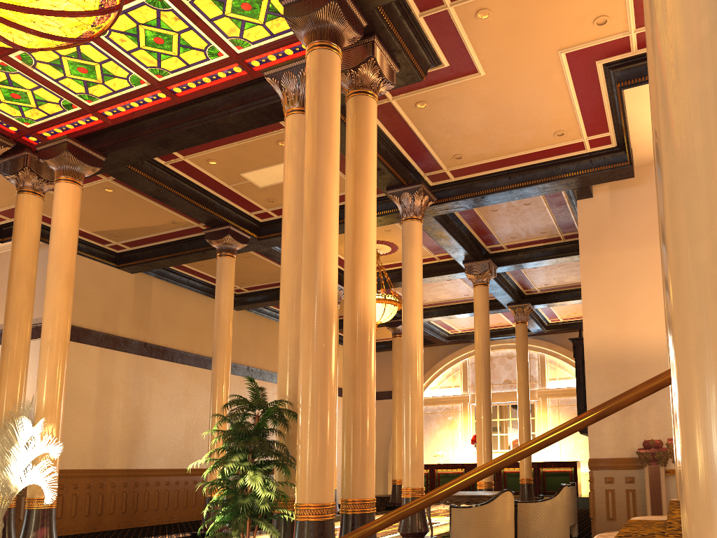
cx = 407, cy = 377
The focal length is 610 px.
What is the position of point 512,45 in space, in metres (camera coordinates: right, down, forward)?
(1.21, -3.97, 7.29)

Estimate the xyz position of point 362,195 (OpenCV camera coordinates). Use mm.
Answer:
(-505, -1965, 6586)

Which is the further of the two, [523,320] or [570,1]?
[523,320]

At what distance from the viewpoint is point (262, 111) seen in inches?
316

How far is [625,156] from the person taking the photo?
380 inches

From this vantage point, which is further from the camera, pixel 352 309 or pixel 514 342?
pixel 514 342

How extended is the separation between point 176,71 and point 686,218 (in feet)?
27.7

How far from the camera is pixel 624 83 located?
25.1 ft

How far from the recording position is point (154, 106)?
327 inches

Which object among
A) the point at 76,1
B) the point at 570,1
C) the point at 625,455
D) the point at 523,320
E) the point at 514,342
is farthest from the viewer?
the point at 514,342

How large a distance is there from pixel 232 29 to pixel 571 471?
586 inches

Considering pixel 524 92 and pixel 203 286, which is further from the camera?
pixel 203 286

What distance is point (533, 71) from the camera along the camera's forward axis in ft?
25.5

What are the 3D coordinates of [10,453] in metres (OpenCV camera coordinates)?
(-5.03, 0.97, 7.77)

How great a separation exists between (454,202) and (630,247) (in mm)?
3140

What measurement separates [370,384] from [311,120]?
2.68 m

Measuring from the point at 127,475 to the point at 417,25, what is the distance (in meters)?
11.3

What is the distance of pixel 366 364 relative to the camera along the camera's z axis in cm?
633

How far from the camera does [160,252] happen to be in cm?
1348

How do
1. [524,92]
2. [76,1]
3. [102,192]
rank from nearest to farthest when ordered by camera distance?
[76,1] < [524,92] < [102,192]

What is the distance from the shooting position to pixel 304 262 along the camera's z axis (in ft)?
18.8

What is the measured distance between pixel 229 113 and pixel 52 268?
325cm

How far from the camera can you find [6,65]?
24.5 feet
